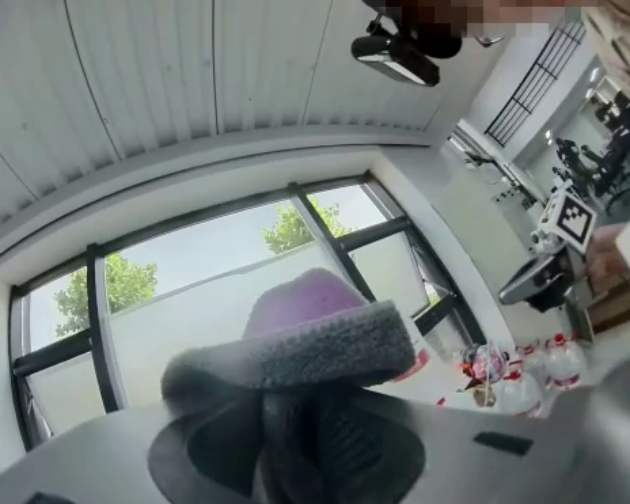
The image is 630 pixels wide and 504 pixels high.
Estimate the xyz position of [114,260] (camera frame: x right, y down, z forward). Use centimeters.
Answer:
(-149.9, 2.1, 110.7)

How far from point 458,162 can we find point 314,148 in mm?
2434

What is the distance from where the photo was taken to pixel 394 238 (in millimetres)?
1954

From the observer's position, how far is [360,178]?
2212 mm

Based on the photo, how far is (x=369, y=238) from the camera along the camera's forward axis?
5.730 feet

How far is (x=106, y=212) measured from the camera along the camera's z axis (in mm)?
933

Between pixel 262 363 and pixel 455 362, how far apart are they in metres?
2.113

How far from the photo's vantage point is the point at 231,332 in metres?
1.115

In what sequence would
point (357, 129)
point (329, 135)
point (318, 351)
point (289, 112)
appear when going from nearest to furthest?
point (318, 351)
point (289, 112)
point (329, 135)
point (357, 129)

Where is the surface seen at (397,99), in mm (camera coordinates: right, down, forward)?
(919, -1631, 1941)

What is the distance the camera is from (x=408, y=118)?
2.280 metres

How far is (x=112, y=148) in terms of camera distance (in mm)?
902

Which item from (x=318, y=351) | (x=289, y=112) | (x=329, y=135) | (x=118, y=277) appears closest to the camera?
(x=318, y=351)

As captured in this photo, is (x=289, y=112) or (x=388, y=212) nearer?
(x=289, y=112)

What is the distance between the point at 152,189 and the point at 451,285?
248.3 cm

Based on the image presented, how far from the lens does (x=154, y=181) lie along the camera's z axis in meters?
1.112

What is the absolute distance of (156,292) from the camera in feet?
3.624

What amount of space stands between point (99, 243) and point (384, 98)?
2884 millimetres

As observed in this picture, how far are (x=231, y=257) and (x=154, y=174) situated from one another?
2.625ft

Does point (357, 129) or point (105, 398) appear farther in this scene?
point (357, 129)

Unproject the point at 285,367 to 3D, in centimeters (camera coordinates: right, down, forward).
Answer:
(-1.0, 4.3, 6.9)

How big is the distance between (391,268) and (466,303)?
2.524 ft

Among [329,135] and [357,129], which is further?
[357,129]
